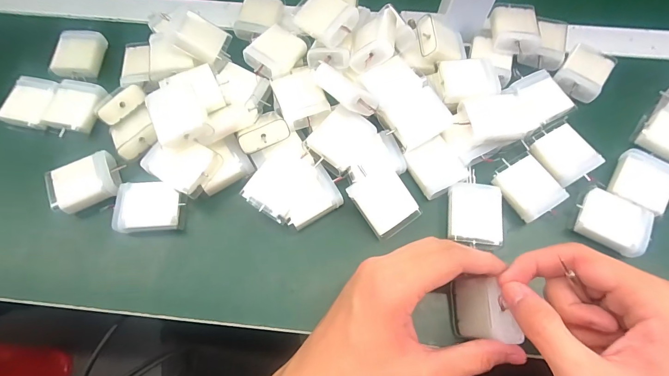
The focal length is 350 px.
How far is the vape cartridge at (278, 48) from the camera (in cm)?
33.7
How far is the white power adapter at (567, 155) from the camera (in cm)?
31.4
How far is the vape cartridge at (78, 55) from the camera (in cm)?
35.4
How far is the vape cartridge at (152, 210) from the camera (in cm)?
29.6
